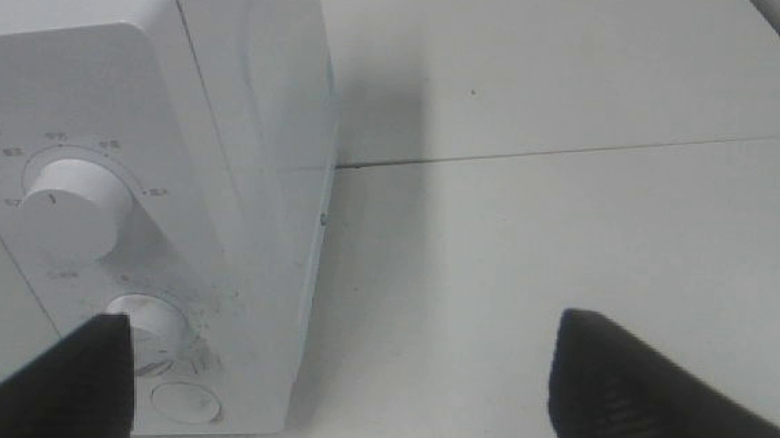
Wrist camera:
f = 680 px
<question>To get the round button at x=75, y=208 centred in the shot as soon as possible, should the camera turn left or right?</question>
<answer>Left</answer>
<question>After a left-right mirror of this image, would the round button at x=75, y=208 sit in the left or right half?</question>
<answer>Right</answer>
